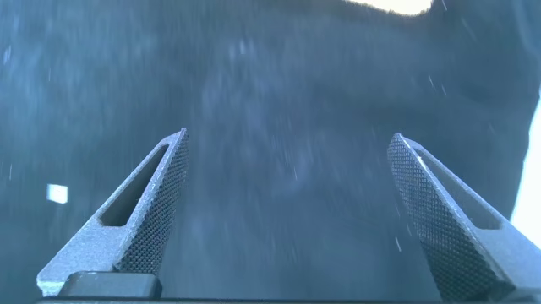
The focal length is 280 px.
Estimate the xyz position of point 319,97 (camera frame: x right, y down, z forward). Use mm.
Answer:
(55, -61, 291)

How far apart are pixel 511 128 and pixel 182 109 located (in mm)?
358

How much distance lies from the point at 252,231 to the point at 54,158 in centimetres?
21.8

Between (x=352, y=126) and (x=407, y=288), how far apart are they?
184mm

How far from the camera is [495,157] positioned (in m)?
0.298

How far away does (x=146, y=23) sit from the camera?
285mm

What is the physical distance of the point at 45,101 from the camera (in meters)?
0.280

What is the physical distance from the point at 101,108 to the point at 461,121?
0.384m

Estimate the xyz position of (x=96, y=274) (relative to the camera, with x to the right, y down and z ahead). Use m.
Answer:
(-0.041, 0.029, 0.066)

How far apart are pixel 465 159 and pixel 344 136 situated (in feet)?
0.446

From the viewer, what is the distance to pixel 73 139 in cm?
28.1

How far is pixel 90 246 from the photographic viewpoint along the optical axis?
7.3cm

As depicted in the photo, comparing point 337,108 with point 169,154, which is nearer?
point 169,154

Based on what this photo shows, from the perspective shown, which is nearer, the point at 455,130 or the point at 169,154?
the point at 169,154

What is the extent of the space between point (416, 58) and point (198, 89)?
9.29 inches

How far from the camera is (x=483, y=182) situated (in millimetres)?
297

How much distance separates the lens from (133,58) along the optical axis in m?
0.285

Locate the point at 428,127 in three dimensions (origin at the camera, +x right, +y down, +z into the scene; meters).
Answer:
(0.174, -0.029, 0.295)

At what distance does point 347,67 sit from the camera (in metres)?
0.292

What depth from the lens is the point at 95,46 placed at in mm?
283

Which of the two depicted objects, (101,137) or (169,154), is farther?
(101,137)
